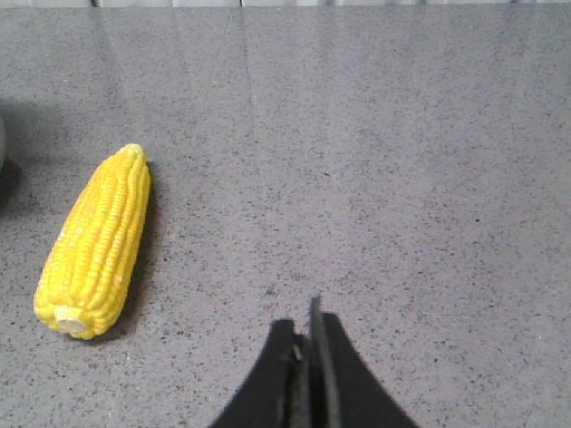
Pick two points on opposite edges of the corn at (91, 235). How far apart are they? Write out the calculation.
Real size ~ 5.0 cm
Endpoints: (62, 226), (137, 251)
Size in pixels = sqrt((137 - 62)**2 + (251 - 226)**2) = 79 px
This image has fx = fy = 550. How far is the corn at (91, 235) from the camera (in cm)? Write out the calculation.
Distance = focal length * real size / size in pixels = 550 * 5.0 / 79 = 34.8 cm
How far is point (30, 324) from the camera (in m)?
0.355
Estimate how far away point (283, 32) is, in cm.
66.7
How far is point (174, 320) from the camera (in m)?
0.354
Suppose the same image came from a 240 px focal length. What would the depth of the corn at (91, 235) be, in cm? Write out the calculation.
Distance = focal length * real size / size in pixels = 240 * 5.0 / 79 = 15.2 cm
